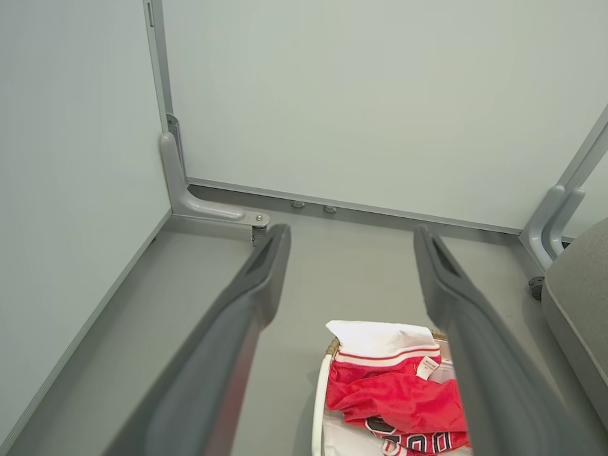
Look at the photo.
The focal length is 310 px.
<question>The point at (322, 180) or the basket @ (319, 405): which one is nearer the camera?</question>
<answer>The basket @ (319, 405)</answer>
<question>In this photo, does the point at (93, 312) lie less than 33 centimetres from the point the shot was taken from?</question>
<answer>No</answer>
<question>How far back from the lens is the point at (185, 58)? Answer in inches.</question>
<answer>Approx. 25 inches</answer>
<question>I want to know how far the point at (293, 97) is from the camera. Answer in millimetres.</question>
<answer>Approx. 662 millimetres</answer>
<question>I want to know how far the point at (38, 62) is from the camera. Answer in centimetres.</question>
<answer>Approx. 33 centimetres</answer>
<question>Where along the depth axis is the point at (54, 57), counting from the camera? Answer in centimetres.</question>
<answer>Approx. 35 centimetres</answer>
